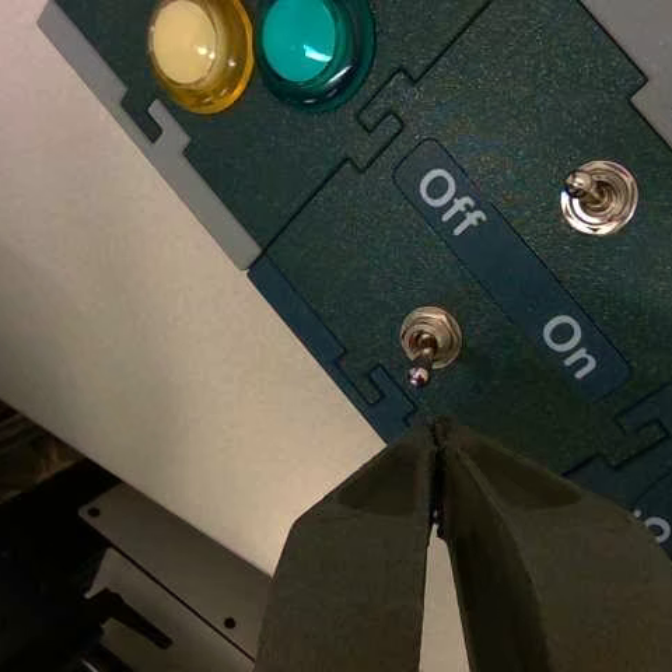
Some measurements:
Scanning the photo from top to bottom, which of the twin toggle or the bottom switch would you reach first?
The twin toggle
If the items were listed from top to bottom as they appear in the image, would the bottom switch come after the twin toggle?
Yes
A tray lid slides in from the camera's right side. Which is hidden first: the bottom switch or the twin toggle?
The twin toggle
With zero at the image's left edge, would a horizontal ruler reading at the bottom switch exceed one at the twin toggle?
No
